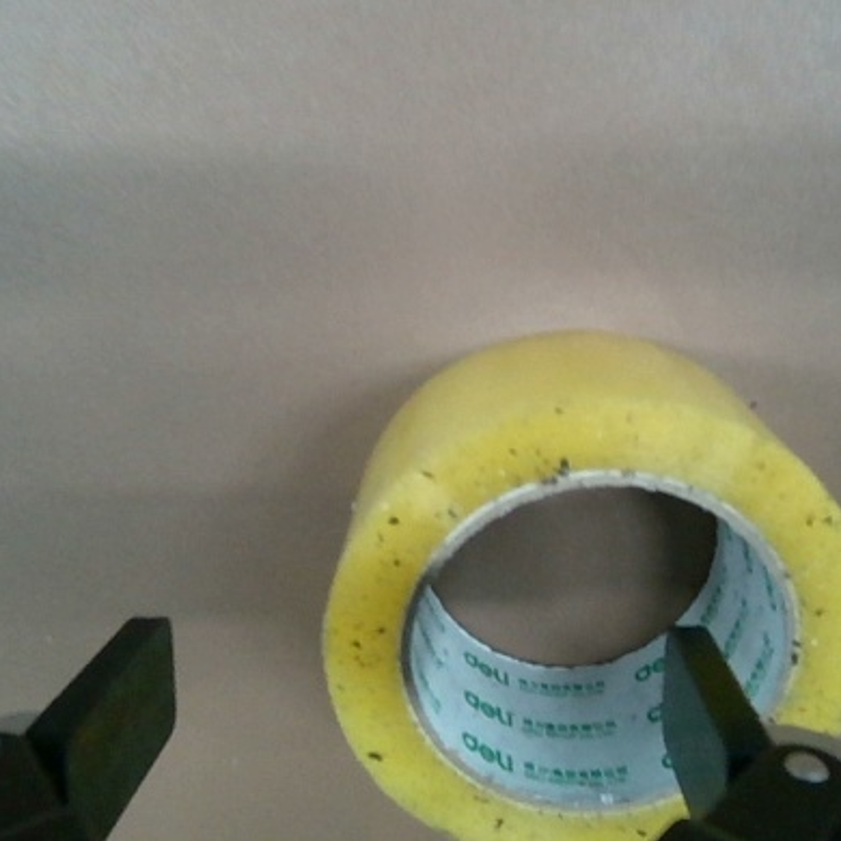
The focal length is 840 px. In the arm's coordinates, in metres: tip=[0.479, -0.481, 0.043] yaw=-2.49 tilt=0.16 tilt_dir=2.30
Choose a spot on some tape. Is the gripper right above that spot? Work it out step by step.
Tape: pixel (596, 583)
Going straight down, the gripper lands at: (420, 670)
Gap right in the image ≈ 0.042 m
Gap up in the image ≈ -0.008 m (as if seen from straight overhead; perspective puts the point's pixel above the landing spot)
Image right, in the arm's axes = (cos(yaw), sin(yaw)) = (cos(-2.49), sin(-2.49)) = (-0.795, -0.606)
Image up, in the arm's axes = (-sin(yaw), cos(yaw)) = (0.606, -0.795)
Move = gap right * image right + gap up * image up = 0.042 * (-0.795, -0.606) + (-0.008) * (0.606, -0.795) = (-0.038, -0.019) m
Target = tip + move = (0.479, -0.481) + (-0.038, -0.019) = (0.441, -0.500) m
Distance to move = sqrt((-0.038)^2 + (-0.019)^2) = 0.042 m
Lined up (within 0.02 m)? 0.042 >= 0.02, so no
